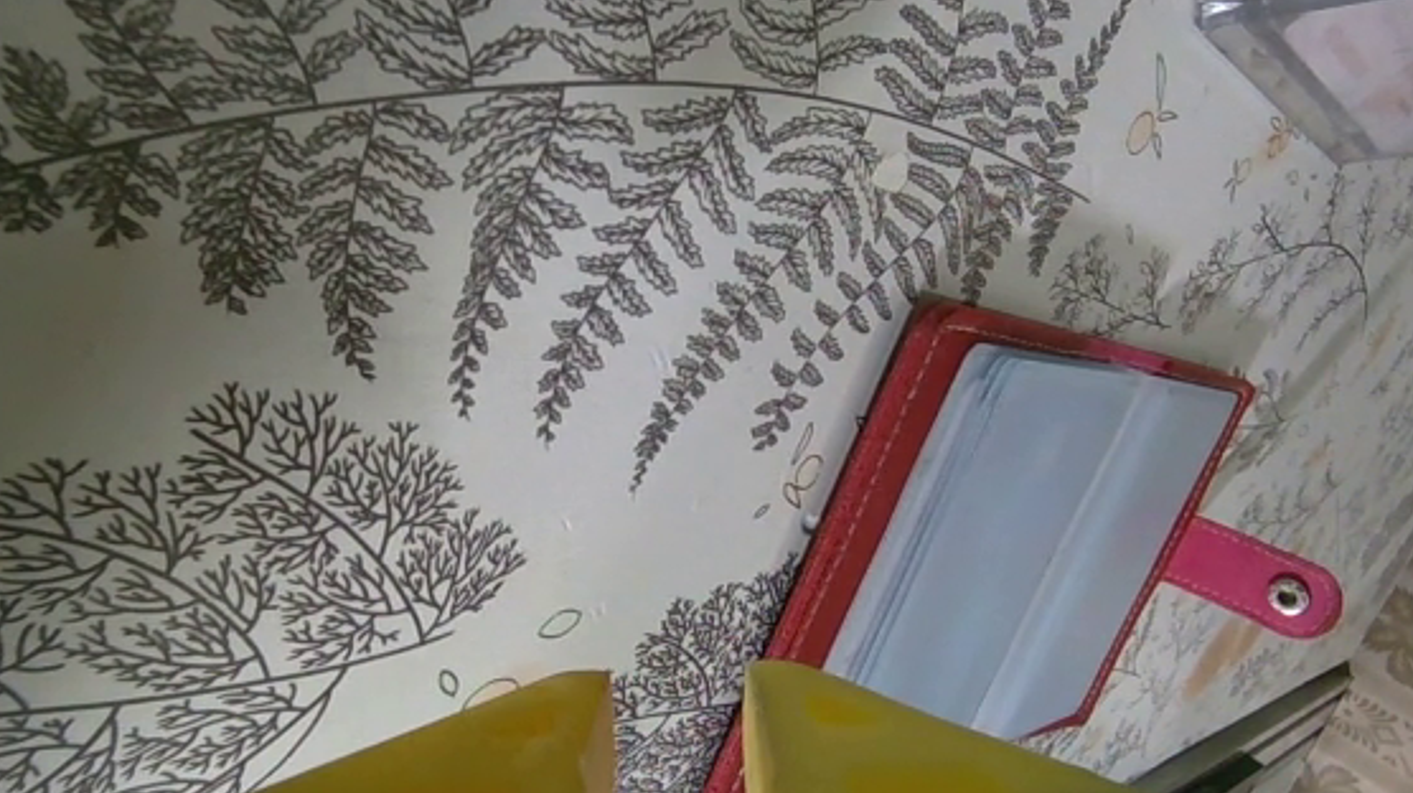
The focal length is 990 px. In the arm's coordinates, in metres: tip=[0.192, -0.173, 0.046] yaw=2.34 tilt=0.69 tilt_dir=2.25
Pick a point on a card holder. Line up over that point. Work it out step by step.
Card holder: at (1000, 413)
Where the gripper would land: (493, 535)
Offset right in the picture: about 0.085 m
Offset up in the picture: about -0.013 m (measured parallel to the ground, though from here the point appears above the landing spot)
Picture right, in the arm's axes = (cos(yaw), sin(yaw)) = (cos(2.34), sin(2.34)) = (-0.696, 0.718)
Picture up, in the arm's axes = (-sin(yaw), cos(yaw)) = (-0.718, -0.696)
Move = offset right * picture right + offset up * picture up = 0.085 * (-0.696, 0.718) + (-0.013) * (-0.718, -0.696) = (-0.050, 0.070) m
New position = tip + move = (0.192, -0.173) + (-0.050, 0.070) = (0.142, -0.103) m
Length of the move = sqrt((-0.050)^2 + 0.070^2) = 0.086 m
Lined up already (within 0.02 m)? 0.086 >= 0.02, so no
